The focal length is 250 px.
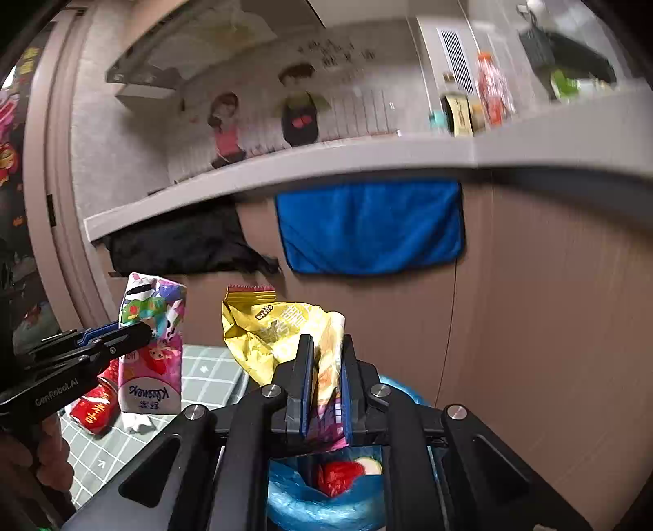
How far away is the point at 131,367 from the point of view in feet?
0.449

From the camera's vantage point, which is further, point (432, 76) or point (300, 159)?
point (432, 76)

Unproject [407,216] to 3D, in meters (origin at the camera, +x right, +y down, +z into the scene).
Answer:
(0.145, -0.105, 0.413)

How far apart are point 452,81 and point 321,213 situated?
60.7 centimetres

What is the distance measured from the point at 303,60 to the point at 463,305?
3.578 feet

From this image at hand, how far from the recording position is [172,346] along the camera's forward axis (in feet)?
0.537

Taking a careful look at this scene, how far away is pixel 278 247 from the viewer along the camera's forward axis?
1.673 feet

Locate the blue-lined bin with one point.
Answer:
[326,502]

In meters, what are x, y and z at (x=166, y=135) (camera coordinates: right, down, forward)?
(-0.903, -0.807, 1.053)

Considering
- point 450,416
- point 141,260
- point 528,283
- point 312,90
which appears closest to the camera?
point 450,416

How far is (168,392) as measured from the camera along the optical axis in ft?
0.521

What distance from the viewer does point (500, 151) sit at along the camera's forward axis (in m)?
0.228

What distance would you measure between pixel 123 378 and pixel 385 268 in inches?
16.88

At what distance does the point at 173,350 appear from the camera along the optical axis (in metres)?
0.164

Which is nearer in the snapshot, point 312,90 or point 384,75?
point 384,75

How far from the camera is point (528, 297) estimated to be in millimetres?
230

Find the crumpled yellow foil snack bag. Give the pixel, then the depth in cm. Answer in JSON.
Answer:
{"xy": [277, 331], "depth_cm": 13.4}

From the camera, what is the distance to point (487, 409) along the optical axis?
326 mm

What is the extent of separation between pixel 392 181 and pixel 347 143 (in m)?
0.101
